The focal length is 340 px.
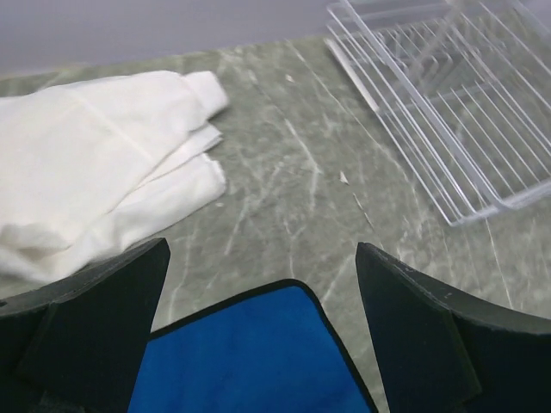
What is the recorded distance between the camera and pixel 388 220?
1.501 ft

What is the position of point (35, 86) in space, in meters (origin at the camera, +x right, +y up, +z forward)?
(-0.331, 0.170, 0.462)

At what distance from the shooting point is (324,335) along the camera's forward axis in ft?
1.226

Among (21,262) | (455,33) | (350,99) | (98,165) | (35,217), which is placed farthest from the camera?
(455,33)

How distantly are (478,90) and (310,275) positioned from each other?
1.595 ft

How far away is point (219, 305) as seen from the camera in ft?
1.222

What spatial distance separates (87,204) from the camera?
0.385 metres

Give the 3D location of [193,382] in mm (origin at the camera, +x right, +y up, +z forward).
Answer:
(-81, -173, 334)

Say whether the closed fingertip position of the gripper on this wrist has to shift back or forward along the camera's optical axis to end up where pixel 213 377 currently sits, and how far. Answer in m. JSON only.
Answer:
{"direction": "forward", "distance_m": 0.189}

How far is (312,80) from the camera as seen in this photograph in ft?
1.807

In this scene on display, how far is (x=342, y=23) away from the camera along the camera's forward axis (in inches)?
23.80

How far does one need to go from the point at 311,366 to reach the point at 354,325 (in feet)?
0.230

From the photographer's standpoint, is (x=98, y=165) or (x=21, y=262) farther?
(x=98, y=165)

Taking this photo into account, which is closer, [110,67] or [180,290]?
[180,290]

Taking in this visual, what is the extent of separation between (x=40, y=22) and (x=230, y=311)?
436mm

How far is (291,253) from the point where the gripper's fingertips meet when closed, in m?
0.270

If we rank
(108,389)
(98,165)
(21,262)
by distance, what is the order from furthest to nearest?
(98,165)
(21,262)
(108,389)

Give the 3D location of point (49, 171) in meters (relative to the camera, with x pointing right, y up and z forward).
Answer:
(-0.261, 0.043, 0.388)

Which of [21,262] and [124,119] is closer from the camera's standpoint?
[21,262]

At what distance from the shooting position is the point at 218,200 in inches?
16.92

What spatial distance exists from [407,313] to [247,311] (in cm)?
30.1

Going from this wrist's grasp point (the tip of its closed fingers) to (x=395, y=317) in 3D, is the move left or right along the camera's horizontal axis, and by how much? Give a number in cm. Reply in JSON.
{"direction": "right", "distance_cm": 4.2}

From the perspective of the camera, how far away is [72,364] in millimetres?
81

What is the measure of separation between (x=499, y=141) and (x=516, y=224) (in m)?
0.156

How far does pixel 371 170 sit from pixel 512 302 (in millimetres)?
251

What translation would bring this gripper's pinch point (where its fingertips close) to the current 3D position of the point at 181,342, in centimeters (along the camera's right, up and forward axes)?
(-9.1, -12.1, 19.9)

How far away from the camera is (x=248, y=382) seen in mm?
342
